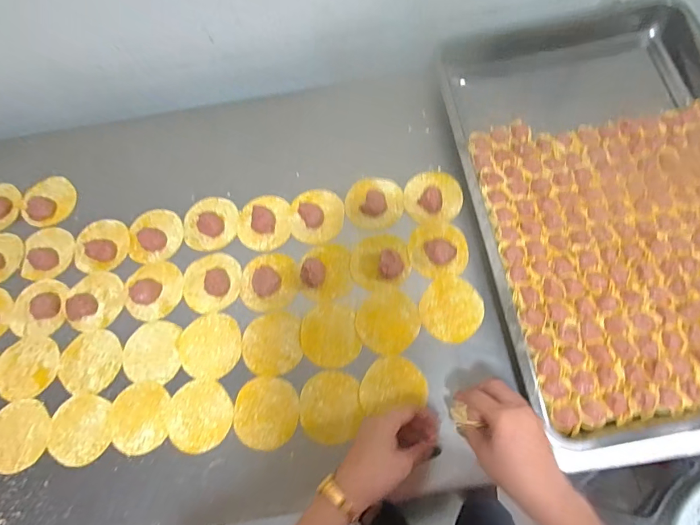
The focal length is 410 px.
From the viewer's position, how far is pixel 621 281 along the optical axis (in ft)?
1.580

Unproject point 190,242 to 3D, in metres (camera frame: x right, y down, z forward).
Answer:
(-0.226, -0.030, 0.612)

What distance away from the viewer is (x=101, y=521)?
504mm

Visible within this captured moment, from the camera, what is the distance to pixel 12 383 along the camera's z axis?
1.896 ft

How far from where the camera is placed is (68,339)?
58.6cm

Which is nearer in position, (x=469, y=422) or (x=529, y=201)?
(x=469, y=422)

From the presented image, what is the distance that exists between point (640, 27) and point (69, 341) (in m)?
0.968

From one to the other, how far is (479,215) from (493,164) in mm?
95

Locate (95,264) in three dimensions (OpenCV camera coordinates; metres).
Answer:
(-0.356, 0.002, 0.612)

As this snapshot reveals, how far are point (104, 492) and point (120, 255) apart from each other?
306 mm

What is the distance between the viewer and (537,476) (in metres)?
0.341

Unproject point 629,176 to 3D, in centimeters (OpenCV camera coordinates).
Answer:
(37.6, -11.5, 52.6)

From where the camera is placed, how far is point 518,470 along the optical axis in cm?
35.0

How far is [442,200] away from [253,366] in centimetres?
34.1

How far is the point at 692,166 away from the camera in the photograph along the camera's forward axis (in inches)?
20.32

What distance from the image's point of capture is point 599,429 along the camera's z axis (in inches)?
17.21

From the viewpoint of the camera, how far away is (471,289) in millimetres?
531

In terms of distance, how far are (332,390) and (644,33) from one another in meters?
0.726

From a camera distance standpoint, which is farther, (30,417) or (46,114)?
(46,114)

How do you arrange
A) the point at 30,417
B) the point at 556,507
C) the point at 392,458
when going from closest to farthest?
the point at 556,507
the point at 392,458
the point at 30,417

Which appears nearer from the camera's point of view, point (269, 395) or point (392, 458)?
point (392, 458)

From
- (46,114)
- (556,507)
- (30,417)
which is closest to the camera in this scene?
(556,507)

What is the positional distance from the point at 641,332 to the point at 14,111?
133.4 centimetres
